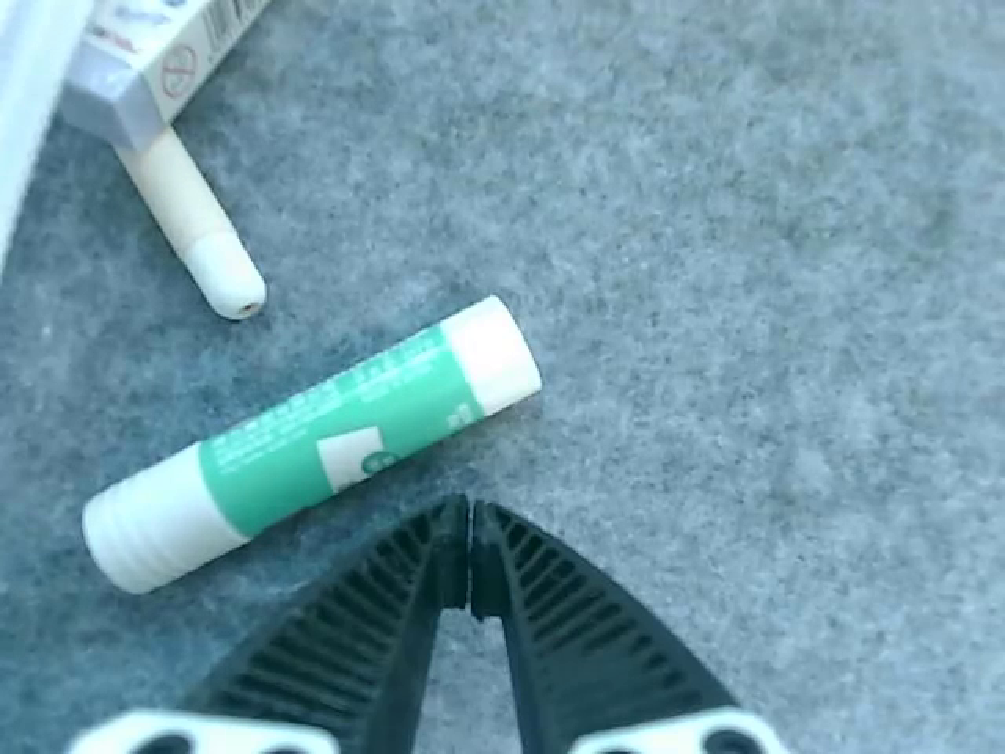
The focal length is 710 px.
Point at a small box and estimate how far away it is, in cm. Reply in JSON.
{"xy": [156, 54], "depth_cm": 12.7}
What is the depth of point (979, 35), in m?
0.15
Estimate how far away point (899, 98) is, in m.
0.15
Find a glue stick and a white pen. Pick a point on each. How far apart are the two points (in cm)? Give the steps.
Glue stick: at (314, 439), depth ≈ 12.2 cm
White pen: at (189, 234), depth ≈ 13.8 cm
Offset in the image plane ≈ 4.8 cm
Depth offset = 13.8 - 12.2 = 1.6 cm
Distance = √(offset in the image plane² + depth offset²) = √(4.8² + 1.6²) = 5.1 cm
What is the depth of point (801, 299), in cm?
14.4
